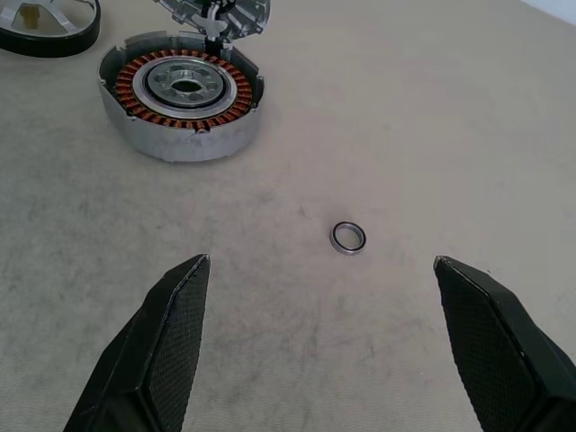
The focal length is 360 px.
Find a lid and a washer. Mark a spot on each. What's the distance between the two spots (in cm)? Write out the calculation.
Lid: pixel (230, 20), depth ≈ 20.8 cm
Washer: pixel (183, 94), depth ≈ 20.2 cm
Offset in the image plane ≈ 5.3 cm
Depth offset = 20.8 − 20.2 = 0.6 cm
Total distance = √(offset in the image plane² + depth offset²) = √(5.3² + 0.6²) = 5.3 cm
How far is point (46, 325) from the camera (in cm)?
13.9
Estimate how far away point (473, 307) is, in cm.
8.2
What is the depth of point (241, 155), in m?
0.215
